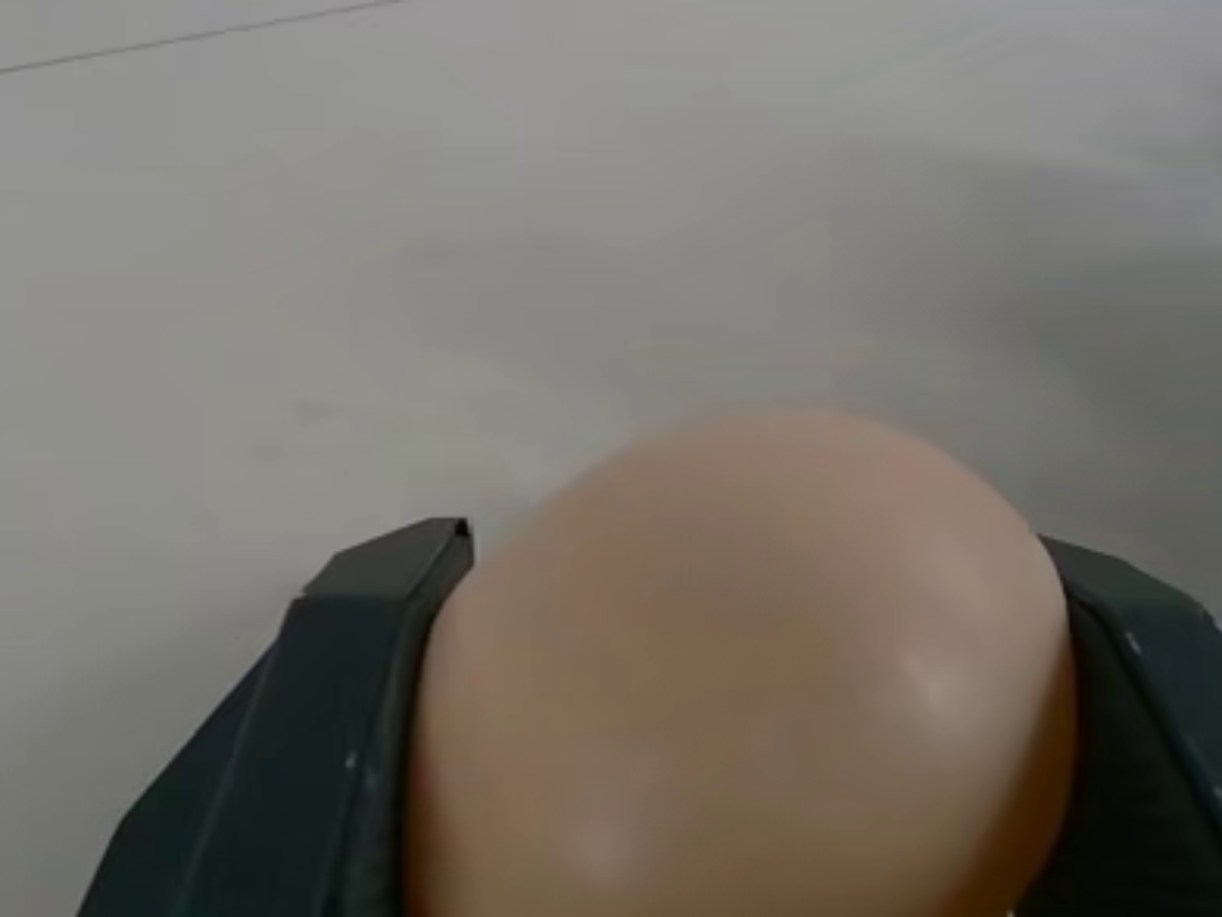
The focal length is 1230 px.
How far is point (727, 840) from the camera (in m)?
0.066
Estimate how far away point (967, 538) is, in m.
0.077
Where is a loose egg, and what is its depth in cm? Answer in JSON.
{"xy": [740, 750], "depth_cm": 6.6}
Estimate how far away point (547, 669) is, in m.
0.070
